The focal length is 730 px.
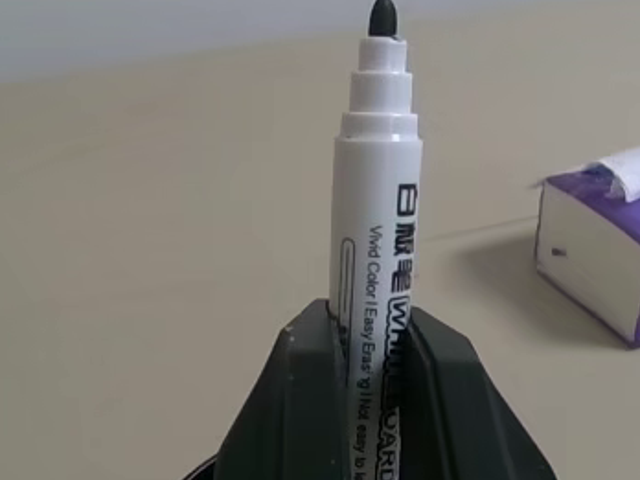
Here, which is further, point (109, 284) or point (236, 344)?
point (109, 284)

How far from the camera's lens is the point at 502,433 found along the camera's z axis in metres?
0.092

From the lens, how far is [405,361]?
0.119 m

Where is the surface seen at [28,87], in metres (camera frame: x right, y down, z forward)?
(-0.340, -0.177, 0.845)

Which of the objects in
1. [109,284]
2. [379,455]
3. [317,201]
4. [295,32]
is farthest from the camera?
[295,32]

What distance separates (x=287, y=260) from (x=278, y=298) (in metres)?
0.046

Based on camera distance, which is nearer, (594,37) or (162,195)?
(162,195)

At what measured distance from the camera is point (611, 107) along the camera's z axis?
672 mm

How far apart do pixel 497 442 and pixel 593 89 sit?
696 millimetres

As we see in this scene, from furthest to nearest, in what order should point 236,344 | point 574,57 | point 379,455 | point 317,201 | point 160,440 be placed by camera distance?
point 574,57 → point 317,201 → point 236,344 → point 160,440 → point 379,455

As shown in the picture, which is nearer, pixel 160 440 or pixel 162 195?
pixel 160 440

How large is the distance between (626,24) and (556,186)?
2.032ft

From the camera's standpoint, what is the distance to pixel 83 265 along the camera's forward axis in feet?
1.569

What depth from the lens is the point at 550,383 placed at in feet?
1.154

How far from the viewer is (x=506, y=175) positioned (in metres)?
0.562

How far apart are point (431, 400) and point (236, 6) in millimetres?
933

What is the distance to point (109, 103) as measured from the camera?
77.2 cm

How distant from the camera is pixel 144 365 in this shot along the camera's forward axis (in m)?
0.382

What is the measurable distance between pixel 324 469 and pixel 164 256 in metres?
0.413

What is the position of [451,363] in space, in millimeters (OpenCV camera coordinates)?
(19, 18, 105)

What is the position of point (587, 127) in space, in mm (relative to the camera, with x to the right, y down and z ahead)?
(229, -95, 634)

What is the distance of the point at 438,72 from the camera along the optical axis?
31.49 inches

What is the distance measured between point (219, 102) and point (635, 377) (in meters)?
0.521
